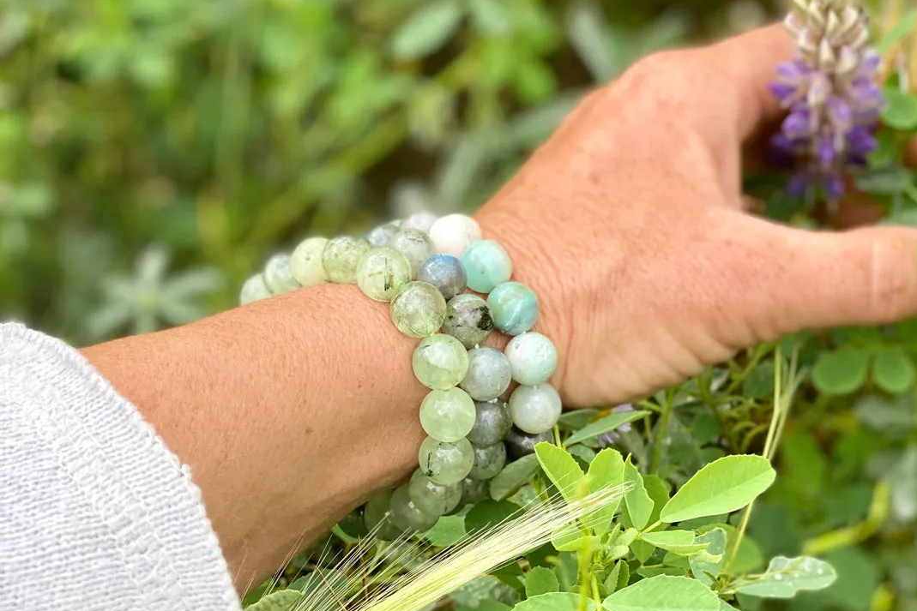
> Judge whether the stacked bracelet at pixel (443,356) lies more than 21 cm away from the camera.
yes
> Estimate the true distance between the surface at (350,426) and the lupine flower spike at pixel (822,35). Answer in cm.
13.3
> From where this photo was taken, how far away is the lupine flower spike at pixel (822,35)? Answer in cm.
35.9
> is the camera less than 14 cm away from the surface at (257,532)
no
